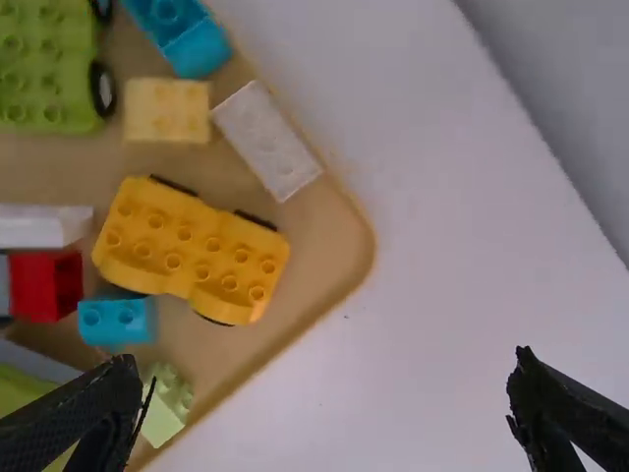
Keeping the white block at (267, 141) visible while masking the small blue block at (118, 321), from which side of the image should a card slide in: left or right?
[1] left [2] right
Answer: 1
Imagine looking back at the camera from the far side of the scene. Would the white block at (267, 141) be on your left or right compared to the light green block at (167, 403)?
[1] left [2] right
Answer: 1
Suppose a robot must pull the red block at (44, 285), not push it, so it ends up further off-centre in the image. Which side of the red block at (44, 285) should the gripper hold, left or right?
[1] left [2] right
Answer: 1
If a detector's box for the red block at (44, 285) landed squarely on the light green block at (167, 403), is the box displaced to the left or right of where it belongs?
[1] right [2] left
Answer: 1
